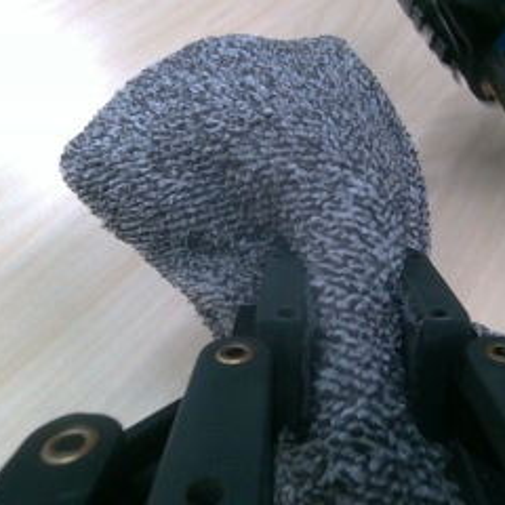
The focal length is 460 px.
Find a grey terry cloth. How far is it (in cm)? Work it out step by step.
Position in the image: (245, 152)
Opposite edges: (171, 55), (443, 466)
Size in pixels = sqrt((443 - 171)^2 + (466 - 55)^2) = 493 px
Real size: about 10.0 cm
Depth = focal length * real size / size in pixels = 460 * 10.0 / 493 = 9.3 cm
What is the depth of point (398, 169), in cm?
10.7
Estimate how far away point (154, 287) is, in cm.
20.4
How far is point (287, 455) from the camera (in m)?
0.076
